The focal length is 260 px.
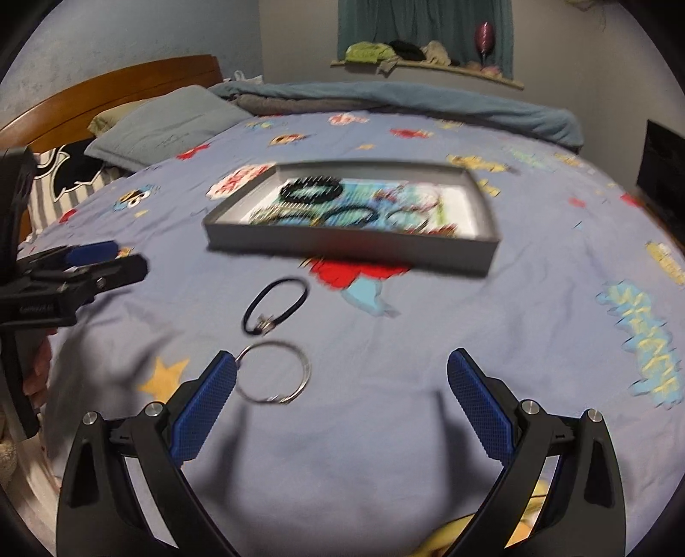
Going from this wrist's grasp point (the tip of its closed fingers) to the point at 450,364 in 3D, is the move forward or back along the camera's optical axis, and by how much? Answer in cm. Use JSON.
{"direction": "back", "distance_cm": 2.2}

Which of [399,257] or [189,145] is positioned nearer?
[399,257]

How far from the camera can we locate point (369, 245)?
0.22 meters

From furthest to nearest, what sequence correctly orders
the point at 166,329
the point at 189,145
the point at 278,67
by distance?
1. the point at 278,67
2. the point at 189,145
3. the point at 166,329

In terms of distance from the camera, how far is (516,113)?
0.74 meters

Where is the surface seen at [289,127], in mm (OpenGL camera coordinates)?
(-169, 523, -780)

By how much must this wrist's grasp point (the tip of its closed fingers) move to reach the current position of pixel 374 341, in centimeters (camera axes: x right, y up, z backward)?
(2.1, -0.2, -3.5)

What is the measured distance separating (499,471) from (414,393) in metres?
0.07

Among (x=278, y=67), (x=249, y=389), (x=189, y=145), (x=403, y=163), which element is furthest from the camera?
(x=278, y=67)

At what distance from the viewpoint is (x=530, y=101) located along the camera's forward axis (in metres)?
1.36

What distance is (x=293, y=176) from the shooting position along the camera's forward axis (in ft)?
1.29

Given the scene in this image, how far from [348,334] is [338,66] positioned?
2.39 meters

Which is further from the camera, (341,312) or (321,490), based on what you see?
(341,312)

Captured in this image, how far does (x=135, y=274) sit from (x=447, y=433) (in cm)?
20.6

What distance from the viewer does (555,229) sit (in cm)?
25.4

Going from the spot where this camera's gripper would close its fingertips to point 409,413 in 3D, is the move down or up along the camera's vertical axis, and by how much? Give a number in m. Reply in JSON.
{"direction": "down", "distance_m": 0.034}

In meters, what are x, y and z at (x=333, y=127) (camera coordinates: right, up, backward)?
(-0.017, 0.475, -0.721)

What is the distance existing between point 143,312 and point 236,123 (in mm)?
1055

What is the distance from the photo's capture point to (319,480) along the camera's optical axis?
0.331 ft

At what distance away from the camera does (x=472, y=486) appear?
0.09 metres

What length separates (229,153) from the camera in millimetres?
597

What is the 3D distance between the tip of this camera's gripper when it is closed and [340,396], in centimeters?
2.9

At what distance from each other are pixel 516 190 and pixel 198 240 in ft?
1.58

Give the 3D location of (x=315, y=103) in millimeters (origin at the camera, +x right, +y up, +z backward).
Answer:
(-104, 780, -971)

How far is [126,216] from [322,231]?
0.44 meters

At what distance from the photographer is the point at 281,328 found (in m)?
0.18

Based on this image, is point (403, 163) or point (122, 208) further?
point (122, 208)
